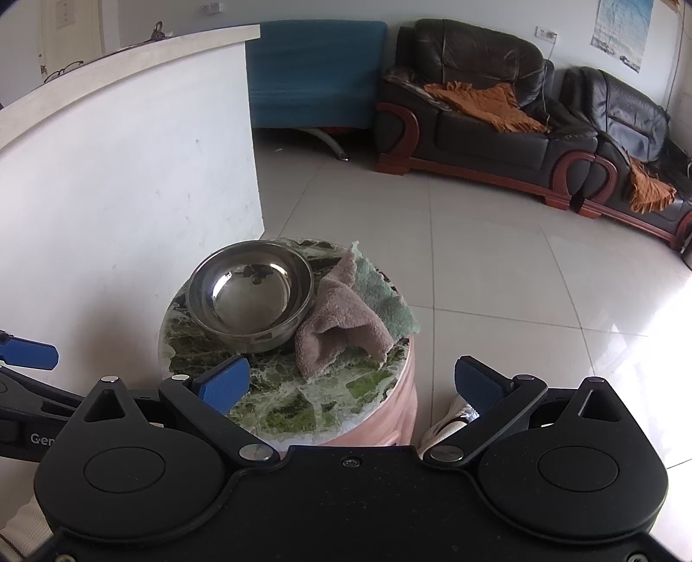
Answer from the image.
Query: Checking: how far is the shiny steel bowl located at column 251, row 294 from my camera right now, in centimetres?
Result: 32.1
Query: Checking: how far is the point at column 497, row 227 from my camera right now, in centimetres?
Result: 139.7
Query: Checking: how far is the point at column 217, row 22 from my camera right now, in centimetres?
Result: 176.6
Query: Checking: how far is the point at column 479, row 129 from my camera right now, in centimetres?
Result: 138.6
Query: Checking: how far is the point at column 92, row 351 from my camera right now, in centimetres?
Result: 45.0
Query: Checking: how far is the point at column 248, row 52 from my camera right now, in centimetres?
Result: 172.6
